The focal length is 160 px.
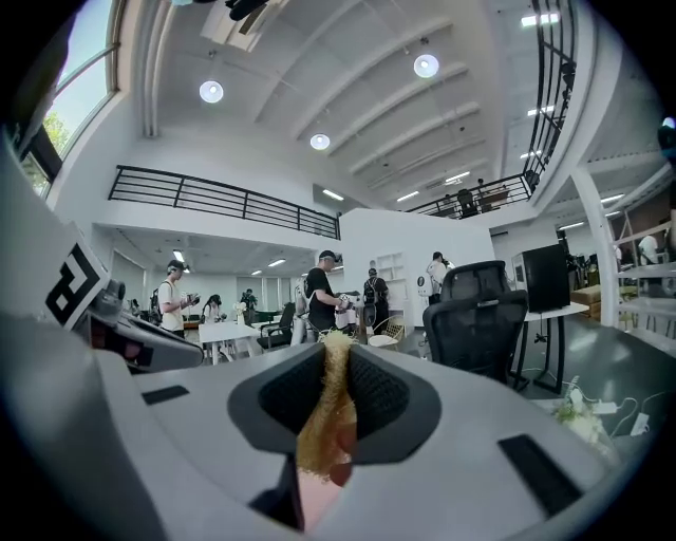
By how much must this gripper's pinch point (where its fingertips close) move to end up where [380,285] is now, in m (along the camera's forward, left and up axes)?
(2.984, -0.852, -0.356)

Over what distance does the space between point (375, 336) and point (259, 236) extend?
3.03 metres

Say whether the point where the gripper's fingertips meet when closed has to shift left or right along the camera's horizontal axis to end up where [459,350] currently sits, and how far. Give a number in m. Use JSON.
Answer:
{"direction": "right", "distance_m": 0.549}

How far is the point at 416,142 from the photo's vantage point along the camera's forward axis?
4.12m

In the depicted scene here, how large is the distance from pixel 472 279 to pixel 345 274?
399.7 cm

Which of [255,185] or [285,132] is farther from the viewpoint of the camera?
[285,132]

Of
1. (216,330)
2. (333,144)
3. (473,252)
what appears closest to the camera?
(216,330)

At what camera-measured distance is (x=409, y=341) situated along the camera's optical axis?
263.3cm

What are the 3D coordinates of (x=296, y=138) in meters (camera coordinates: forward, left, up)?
(4.135, 1.321, 3.971)

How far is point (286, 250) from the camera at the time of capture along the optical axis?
4045 mm

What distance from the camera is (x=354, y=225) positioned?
451.6 centimetres

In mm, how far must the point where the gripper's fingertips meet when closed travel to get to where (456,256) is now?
3589

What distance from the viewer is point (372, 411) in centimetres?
6.8

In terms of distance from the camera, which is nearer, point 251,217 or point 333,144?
point 251,217

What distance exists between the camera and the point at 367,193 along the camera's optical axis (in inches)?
247.73

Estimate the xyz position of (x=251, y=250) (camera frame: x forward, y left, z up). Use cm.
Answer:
(368.8, 216.4, 35.9)

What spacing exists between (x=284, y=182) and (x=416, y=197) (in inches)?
182.79

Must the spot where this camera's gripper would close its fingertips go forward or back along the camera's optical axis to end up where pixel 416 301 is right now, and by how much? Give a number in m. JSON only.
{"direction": "forward", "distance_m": 3.086}

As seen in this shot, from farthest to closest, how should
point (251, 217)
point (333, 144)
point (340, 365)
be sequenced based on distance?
1. point (333, 144)
2. point (251, 217)
3. point (340, 365)

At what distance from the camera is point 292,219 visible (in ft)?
13.26

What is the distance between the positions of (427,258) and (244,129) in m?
5.78

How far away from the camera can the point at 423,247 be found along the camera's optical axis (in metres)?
3.23

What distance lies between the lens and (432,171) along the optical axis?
4779mm

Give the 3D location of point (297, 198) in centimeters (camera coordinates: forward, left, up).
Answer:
(424.3, 116.4, 190.9)

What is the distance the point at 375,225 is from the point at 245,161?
3.76 m

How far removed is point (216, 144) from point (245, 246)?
9.019ft

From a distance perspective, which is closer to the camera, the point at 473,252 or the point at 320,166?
the point at 473,252
